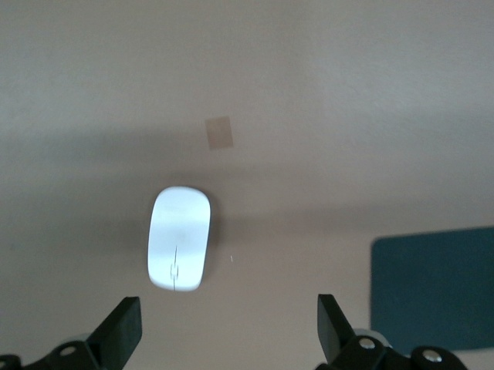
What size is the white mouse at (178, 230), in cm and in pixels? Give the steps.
True size ≈ 11.2 cm
Edges: (171, 289), (184, 186)
Apparent size = √((184 - 171)² + (289 - 186)²) = 104 px
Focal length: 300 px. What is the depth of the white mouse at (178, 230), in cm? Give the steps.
Distance from the camera = focal length · true size / apparent size = 300 · 11.2 / 104 = 32.3 cm
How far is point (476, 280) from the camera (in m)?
0.340
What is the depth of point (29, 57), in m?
0.276
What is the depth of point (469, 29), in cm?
27.9
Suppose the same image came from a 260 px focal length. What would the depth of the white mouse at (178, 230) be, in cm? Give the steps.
Distance from the camera = focal length · true size / apparent size = 260 · 11.2 / 104 = 28.0 cm
